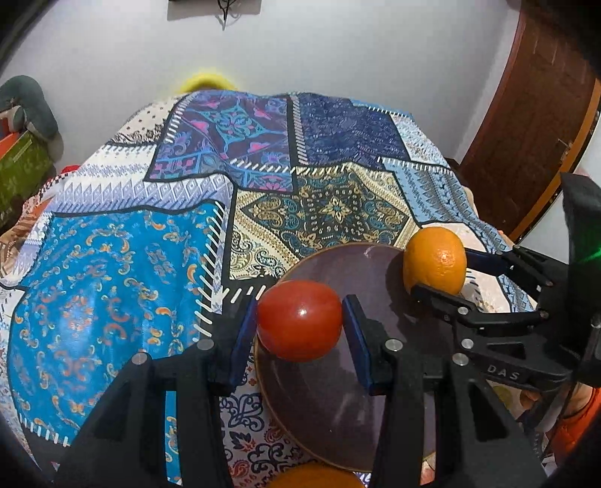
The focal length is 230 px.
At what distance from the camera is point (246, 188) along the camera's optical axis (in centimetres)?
25.9

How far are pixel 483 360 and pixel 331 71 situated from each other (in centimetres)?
126.9

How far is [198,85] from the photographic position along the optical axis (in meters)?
0.788

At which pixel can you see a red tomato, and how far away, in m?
[299, 320], 0.102 m

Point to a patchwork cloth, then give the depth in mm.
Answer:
(263, 169), 284 mm

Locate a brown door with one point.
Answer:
(526, 131)

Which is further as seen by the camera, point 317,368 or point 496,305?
point 496,305

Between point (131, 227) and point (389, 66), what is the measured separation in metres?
1.411

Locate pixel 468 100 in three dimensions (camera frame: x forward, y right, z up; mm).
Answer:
(1213, 1331, 1126)

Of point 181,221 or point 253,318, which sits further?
point 181,221

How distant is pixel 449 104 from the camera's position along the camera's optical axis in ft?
4.045

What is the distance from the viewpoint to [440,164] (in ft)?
1.195

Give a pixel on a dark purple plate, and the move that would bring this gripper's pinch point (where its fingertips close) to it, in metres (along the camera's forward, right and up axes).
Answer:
[338,405], offset (-0.007, 0.025, -0.073)

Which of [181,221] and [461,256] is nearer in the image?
[461,256]

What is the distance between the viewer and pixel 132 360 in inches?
2.26

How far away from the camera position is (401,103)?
1180 millimetres

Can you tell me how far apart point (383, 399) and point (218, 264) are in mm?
167

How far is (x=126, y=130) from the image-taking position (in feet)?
0.765

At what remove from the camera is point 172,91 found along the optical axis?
0.777 m

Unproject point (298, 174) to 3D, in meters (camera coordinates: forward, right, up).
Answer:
(0.292, -0.004, 0.088)

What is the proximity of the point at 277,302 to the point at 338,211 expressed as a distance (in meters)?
0.163
